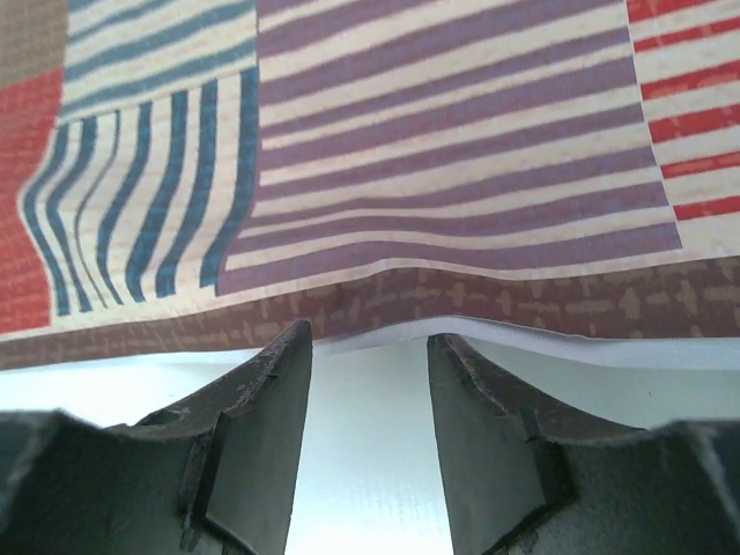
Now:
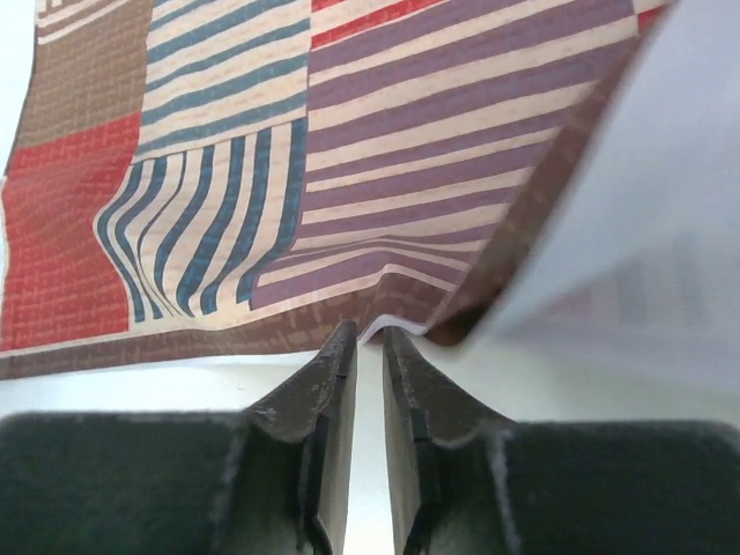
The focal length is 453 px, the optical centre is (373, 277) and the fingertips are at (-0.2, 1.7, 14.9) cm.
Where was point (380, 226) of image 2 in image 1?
[350, 185]
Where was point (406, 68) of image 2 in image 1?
[367, 9]
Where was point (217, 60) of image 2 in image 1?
[152, 7]
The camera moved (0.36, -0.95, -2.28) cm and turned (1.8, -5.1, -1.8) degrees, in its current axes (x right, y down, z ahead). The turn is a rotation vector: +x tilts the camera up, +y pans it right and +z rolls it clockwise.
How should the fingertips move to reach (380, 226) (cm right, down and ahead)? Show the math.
In image 1: (350, 185)
Lens distortion: small
Without the rotation = (350, 185) rotated by (-1.8, 5.1, 1.8) degrees = (393, 200)
Shift in y = 200 - 226 = -26 px
Pixels from centre = 200 - 277 = -77 px
Depth = (focal length * move down - pixels from centre * move ahead) / shift = (453 * (-0.95) - (-77) * (-2.28)) / (-26) = (-430.35 - 175.56) / (-26) = -605.91 / (-26) = 23.3 cm
Right of the camera = (x - centre x) * depth / focal length = (380 - 373) * 23.3 / 453 = 0.4 cm
Down from the camera = (y - centre y) * depth / focal length = (226 - 277) * 23.3 / 453 = -2.6 cm
Offset = (right, down, depth) - fingertips = (0.4, -2.6, 23.3) - (-0.2, 1.7, 14.9) = (0.6, -4.3, 8.4) cm
Between the fingers? no
